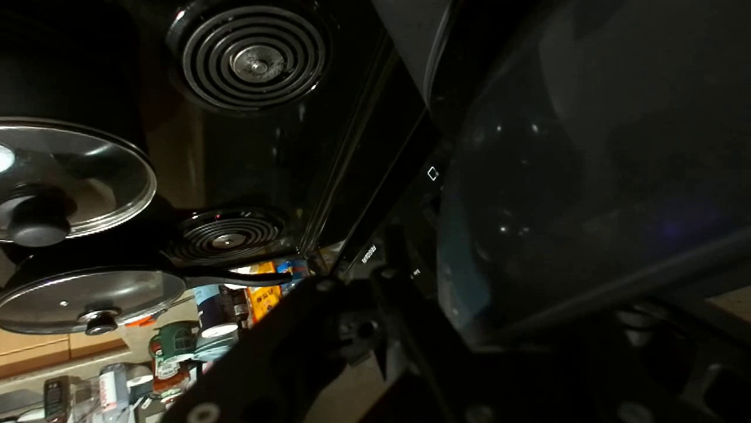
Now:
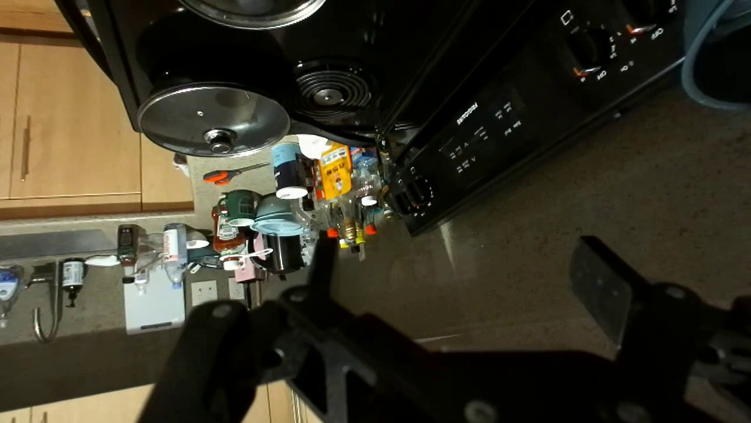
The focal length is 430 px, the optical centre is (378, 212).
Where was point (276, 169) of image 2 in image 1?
[199, 307]
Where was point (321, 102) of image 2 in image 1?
[223, 246]
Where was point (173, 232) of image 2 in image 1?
[110, 376]
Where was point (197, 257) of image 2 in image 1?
[144, 393]
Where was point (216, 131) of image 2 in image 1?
[94, 313]
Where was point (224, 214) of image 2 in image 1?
[158, 353]
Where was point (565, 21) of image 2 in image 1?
[432, 177]
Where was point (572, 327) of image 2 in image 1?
out of view
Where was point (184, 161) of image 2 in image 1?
hidden
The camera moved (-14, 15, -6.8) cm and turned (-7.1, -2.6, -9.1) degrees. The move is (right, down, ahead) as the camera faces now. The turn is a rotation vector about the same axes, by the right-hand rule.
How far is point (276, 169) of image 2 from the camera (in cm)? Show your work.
Same point in image 1: (199, 307)
Lens distortion: small
Without the rotation = (199, 307) rotated by (7.1, 2.6, 9.1) degrees = (216, 225)
Disparity in x = 216 - 276 = -60 px
Pixels from centre = 216 - 378 = -162 px
Depth = (focal length * move right - pixels from centre * move ahead) / disparity = (430 * (-14) - (-162) * (-6.8)) / (-60) = (-6020 - 1101.6) / (-60) = -7121.6 / (-60) = 118.7 cm
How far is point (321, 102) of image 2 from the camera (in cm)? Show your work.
Same point in image 1: (223, 246)
Lens distortion: small
Without the rotation = (223, 246) rotated by (7.1, 2.6, 9.1) degrees = (245, 170)
Disparity in x = 245 - 321 = -76 px
Pixels from centre = 245 - 378 = -133 px
Depth = (focal length * move right - pixels from centre * move ahead) / disparity = (430 * (-14) - (-133) * (-6.8)) / (-76) = (-6020 - 904.4) / (-76) = -6924.4 / (-76) = 91.1 cm
